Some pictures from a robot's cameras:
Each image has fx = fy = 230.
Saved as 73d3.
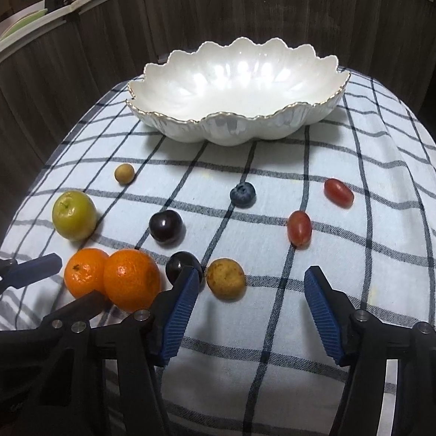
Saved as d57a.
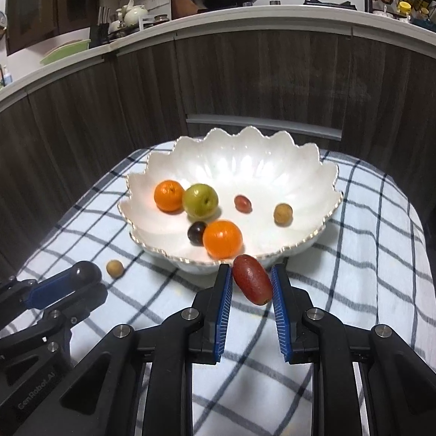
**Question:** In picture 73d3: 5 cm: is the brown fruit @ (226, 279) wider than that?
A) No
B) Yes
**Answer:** A) No

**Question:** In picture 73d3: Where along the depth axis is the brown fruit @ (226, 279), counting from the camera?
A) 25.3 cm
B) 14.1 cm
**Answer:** B) 14.1 cm

